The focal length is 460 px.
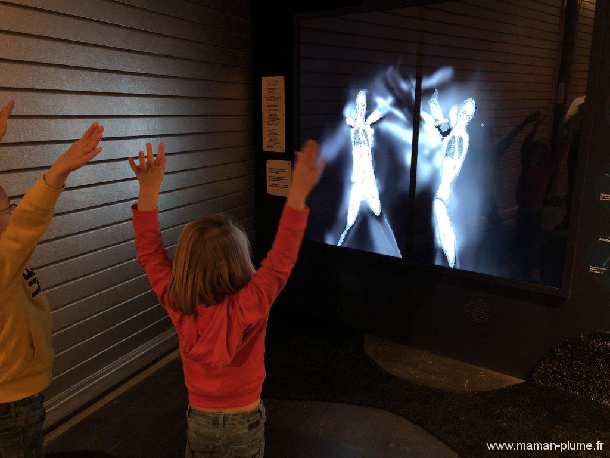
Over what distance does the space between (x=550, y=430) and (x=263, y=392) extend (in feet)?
5.66

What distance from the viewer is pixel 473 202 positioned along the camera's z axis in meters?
3.11

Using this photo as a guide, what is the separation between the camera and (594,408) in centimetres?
283

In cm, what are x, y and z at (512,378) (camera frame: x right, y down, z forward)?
(143, 103, 319)

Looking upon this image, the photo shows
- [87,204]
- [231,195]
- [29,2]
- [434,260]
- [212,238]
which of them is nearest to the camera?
[212,238]

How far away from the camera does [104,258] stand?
9.74 ft

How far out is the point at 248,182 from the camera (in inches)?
166

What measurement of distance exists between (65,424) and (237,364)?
1.89 m

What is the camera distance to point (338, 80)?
3.60 metres

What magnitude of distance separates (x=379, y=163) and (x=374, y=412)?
5.74 feet

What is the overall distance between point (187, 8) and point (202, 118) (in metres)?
0.79

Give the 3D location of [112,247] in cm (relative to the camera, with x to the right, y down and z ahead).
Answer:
(-126, 12, 302)

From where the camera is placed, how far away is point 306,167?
1.21m

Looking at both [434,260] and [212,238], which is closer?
[212,238]

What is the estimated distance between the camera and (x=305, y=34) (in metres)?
3.68

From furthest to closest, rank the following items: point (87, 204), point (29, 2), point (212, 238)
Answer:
1. point (87, 204)
2. point (29, 2)
3. point (212, 238)

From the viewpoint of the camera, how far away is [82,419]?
9.10 ft

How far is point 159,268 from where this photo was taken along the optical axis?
157cm

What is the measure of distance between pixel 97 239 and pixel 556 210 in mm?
2879

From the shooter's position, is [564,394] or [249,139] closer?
[564,394]

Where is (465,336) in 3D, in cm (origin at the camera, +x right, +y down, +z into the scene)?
(117, 78, 336)

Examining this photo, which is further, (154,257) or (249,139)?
(249,139)

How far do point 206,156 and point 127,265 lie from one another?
3.55ft
